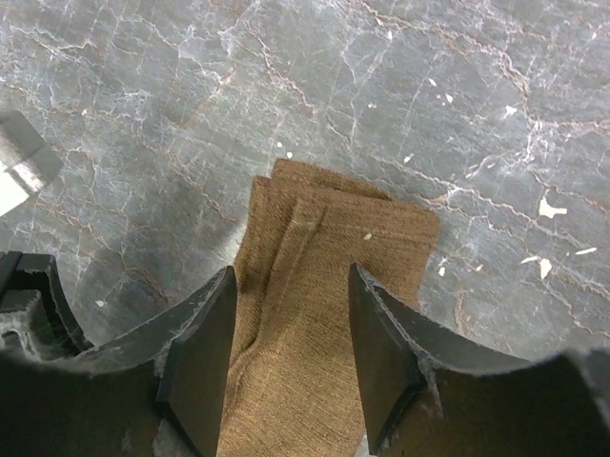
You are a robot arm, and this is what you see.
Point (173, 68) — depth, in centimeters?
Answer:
Point (173, 68) sits about 21.5 cm away.
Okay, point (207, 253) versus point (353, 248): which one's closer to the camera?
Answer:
That would be point (353, 248).
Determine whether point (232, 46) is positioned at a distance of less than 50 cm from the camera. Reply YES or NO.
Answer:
YES
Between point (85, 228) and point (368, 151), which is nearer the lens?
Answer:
Point (368, 151), it seems.
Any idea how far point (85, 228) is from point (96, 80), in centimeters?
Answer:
8.2 cm or so.
